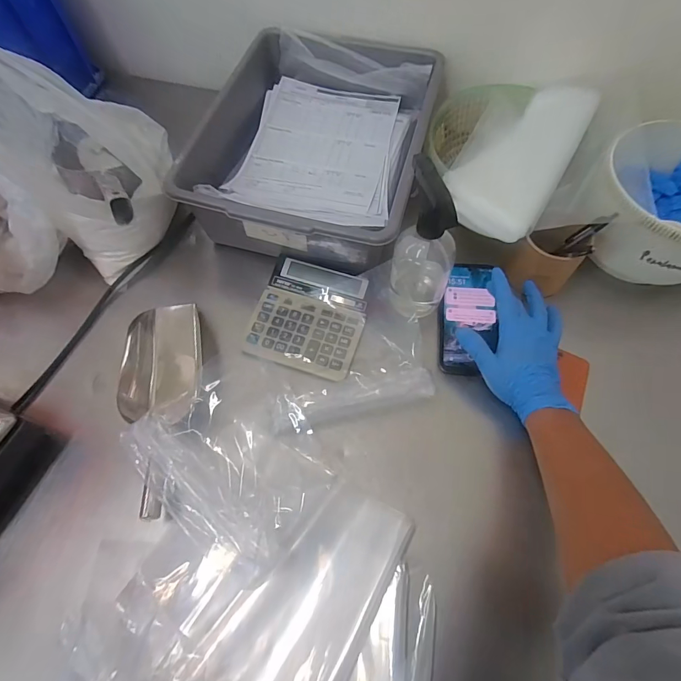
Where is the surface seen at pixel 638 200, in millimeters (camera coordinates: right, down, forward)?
(358, -168, 481)

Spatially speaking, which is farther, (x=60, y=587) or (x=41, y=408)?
(x=41, y=408)

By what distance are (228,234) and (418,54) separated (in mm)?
410

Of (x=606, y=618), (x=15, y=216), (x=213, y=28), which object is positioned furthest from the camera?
(x=213, y=28)

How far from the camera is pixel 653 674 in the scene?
0.748 feet

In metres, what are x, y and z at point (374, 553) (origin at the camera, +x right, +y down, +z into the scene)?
(0.036, 0.221, 0.415)

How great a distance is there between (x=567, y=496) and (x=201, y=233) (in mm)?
594

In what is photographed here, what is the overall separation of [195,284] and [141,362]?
0.545 feet

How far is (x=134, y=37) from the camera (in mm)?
798

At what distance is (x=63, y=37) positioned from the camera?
69.9cm

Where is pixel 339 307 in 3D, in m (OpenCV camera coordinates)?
(-0.002, -0.045, 0.553)

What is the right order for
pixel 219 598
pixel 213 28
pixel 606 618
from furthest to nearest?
pixel 213 28 > pixel 219 598 > pixel 606 618

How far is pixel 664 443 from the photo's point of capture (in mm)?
526

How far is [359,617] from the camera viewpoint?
391mm

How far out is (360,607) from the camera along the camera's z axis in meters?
0.394

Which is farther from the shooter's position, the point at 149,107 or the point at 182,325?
the point at 149,107

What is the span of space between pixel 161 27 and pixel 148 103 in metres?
0.147

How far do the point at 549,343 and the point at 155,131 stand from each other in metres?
0.606

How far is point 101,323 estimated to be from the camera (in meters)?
0.578

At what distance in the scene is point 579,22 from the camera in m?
0.690

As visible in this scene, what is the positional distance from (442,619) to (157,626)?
0.283 m

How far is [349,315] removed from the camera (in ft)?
1.802

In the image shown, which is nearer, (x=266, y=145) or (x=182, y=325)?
(x=182, y=325)
